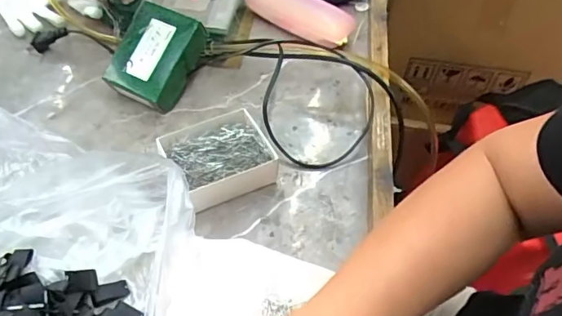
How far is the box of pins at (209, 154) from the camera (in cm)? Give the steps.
Endpoints: (161, 156), (254, 120)
Physical size ≈ 10.1 cm
Size in the image = √((254 − 161)² + (156 − 120)²) = 100 px
Focal length ≈ 480 px
Depth = focal length × physical size / size in the image = 480 × 10.1 / 100 = 48.5 cm
